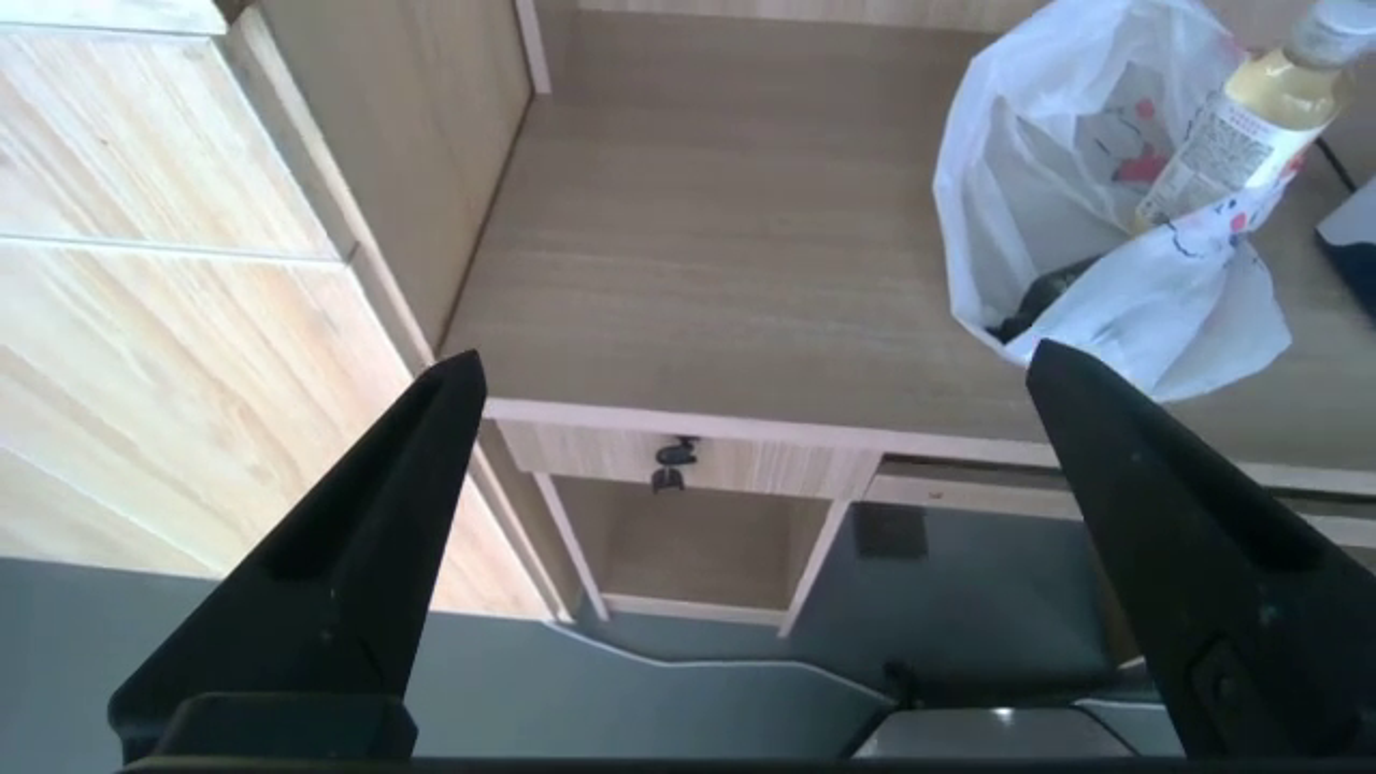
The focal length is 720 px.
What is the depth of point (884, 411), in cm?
47.4
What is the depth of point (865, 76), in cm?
67.4
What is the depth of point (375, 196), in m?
0.401
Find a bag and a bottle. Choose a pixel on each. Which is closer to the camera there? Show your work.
Bag: at (1086, 89), depth: about 60.9 cm
Bottle: at (1286, 93), depth: about 44.6 cm
Depths: 44.6 < 60.9
Closer to the camera: bottle
